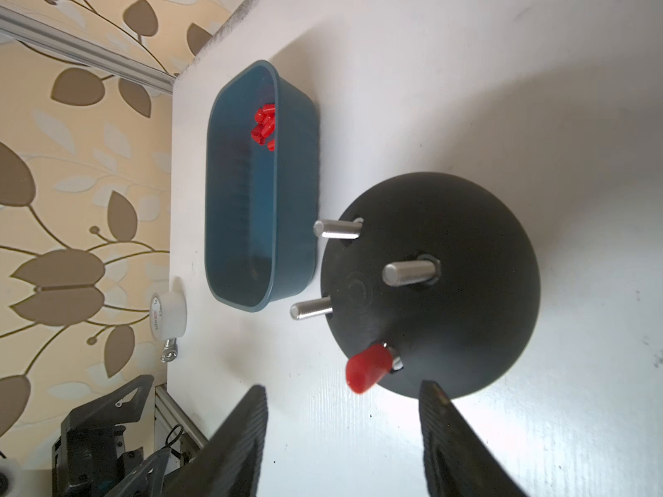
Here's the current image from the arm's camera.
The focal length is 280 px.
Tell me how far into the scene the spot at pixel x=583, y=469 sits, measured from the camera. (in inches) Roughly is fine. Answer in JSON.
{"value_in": 6}
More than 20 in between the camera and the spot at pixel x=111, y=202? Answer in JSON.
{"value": true}
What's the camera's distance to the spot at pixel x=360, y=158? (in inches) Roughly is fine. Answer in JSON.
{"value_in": 11}
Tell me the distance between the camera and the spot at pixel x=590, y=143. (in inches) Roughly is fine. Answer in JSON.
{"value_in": 6}
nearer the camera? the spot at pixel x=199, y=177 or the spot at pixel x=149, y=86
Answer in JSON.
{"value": "spot at pixel x=199, y=177"}
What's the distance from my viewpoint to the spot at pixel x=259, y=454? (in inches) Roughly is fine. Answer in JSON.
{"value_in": 4}
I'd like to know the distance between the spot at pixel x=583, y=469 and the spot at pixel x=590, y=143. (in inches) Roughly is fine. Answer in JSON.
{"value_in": 7}
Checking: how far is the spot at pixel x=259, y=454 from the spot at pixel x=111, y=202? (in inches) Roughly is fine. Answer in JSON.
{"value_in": 31}
